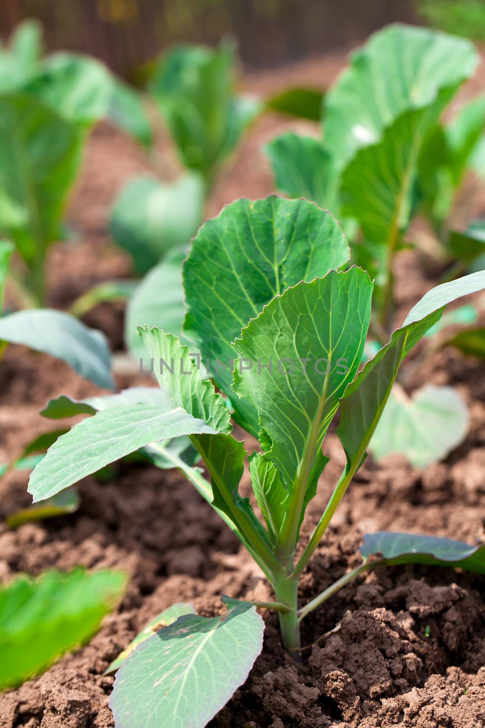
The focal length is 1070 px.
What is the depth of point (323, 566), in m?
0.482
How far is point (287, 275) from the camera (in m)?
0.456
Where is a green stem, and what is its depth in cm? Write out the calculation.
Pixel: (288, 617)
Endpoints: (286, 578), (293, 656)
Span in the image = √((293 − 286)² + (656 − 578)²) = 78 px
Actual span ≈ 3.2 cm
Distance = focal length × actual span / span in the image = 1070 × 3.2 / 78 = 43.9 cm
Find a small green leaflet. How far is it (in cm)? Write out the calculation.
Pixel: (251, 275)
Endpoints: (203, 358), (297, 201)
Span in the image = √((297 − 203)² + (358 − 201)²) = 183 px
Actual span ≈ 7.8 cm
Distance = focal length × actual span / span in the image = 1070 × 7.8 / 183 = 45.6 cm
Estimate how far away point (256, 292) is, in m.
0.458
